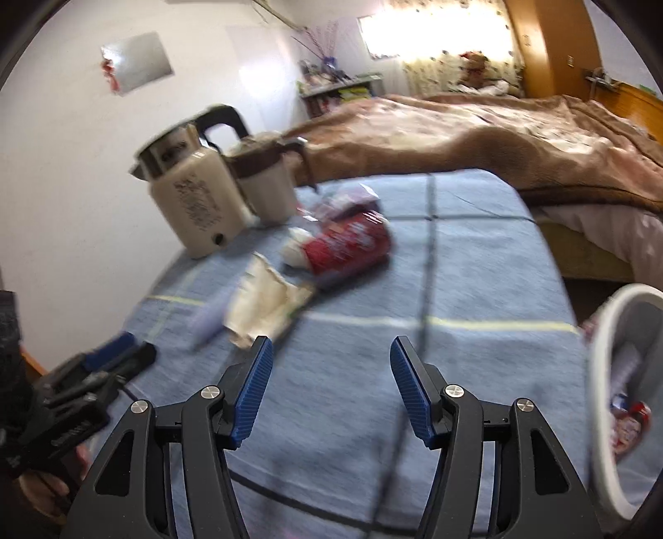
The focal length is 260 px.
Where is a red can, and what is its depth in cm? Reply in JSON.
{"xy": [355, 244], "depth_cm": 22.4}
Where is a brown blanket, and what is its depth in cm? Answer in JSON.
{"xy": [505, 129], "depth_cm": 39.5}
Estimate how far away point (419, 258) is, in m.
0.24
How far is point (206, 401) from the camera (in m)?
0.07
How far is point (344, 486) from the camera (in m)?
0.12
